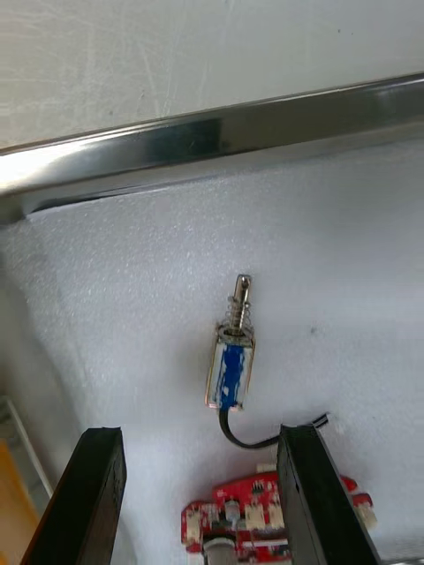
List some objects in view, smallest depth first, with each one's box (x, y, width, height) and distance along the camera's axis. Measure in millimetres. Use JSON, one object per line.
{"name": "white foam sheet", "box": [0, 0, 424, 147], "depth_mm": 111}
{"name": "small metal solenoid", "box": [206, 275, 49, 135], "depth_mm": 131}
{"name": "white foam sheet", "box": [3, 141, 421, 423], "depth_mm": 134}
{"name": "red circuit board", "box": [181, 471, 191, 92], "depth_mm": 156}

